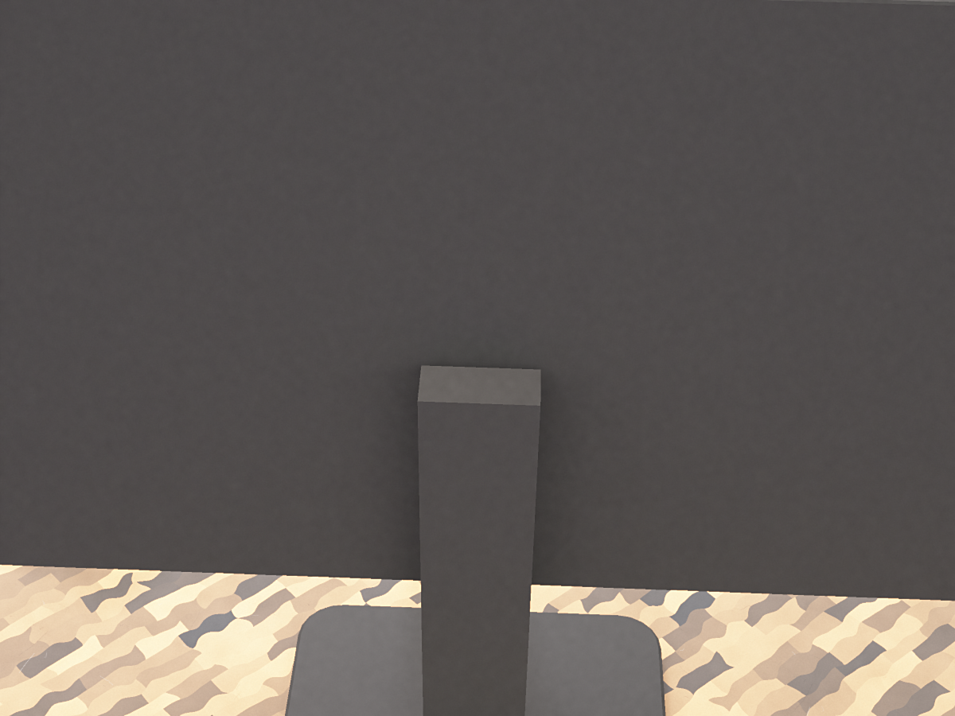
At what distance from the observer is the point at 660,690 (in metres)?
0.899

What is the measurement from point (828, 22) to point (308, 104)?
0.681ft

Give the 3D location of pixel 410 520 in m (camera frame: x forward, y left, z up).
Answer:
(0.773, 0.034, -0.082)

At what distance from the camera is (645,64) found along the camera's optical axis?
60.3cm

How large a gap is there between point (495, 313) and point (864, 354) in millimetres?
168

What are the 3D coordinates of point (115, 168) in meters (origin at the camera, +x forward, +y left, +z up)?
(0.644, 0.152, 0.080)

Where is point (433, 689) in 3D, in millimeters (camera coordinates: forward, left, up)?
(816, 24, -176)

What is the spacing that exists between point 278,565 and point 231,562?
2.4 cm

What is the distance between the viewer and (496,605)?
77.2 cm

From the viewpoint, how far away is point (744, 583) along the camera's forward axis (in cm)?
79.3

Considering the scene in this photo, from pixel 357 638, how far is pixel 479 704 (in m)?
0.128

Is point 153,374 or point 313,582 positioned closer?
point 153,374

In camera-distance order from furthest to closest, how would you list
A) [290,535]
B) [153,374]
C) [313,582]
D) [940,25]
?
[313,582] > [290,535] > [153,374] > [940,25]

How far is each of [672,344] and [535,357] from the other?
63mm

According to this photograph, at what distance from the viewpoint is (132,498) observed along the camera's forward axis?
0.770 metres

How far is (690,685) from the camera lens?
915mm

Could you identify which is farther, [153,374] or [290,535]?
[290,535]

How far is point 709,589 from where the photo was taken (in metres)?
0.797

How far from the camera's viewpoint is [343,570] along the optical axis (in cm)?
79.8

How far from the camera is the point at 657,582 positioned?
79.5cm

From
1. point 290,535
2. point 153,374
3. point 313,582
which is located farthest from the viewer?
point 313,582

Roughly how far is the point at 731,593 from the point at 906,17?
475mm

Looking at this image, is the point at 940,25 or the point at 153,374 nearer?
the point at 940,25
